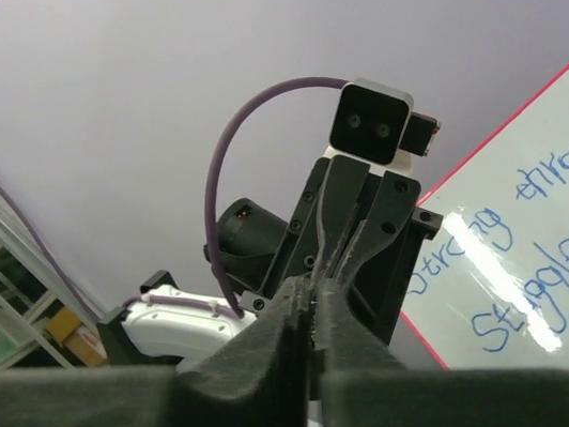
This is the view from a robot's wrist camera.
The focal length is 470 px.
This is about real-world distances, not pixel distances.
The direct distance between point (331,171) and point (40,316) works out to 258.0 cm.
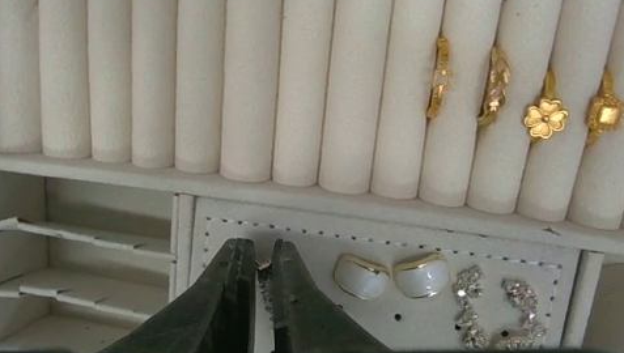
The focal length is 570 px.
The direct distance between point (102,8) and point (512,139) works out to 11.3 cm.
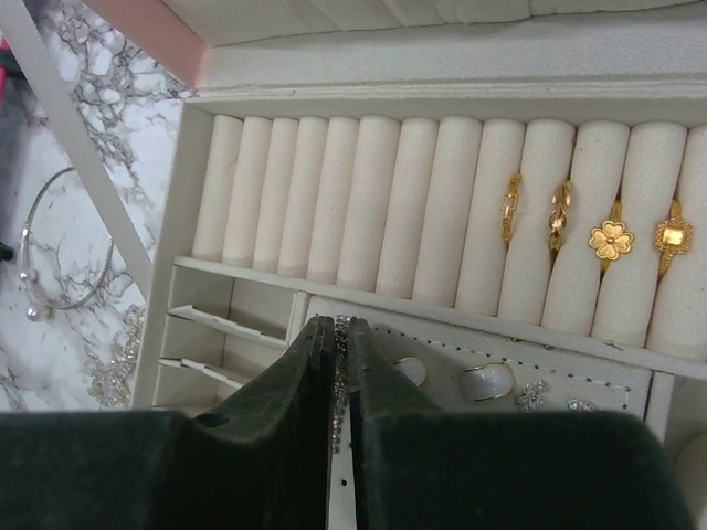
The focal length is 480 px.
The direct distance between point (541,257) and point (224,73) works out to 13.3 cm.
